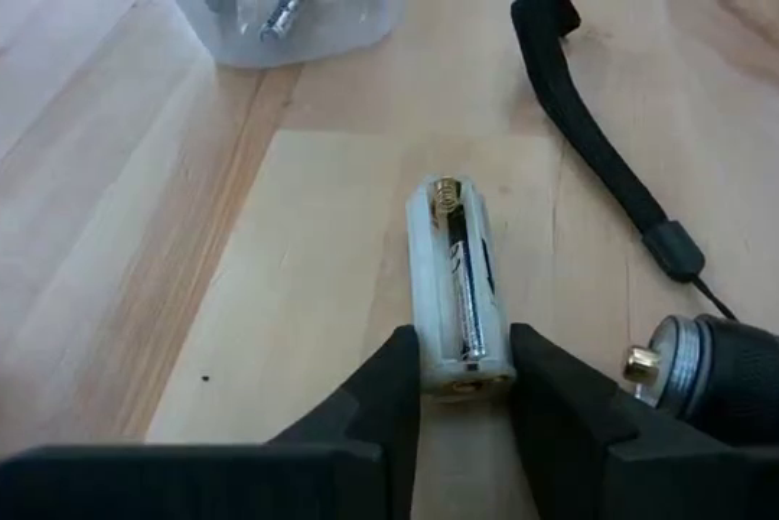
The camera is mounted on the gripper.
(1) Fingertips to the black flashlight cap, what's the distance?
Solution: Roughly 5.4 centimetres.
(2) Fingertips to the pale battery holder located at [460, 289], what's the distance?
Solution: Roughly 1.5 centimetres.
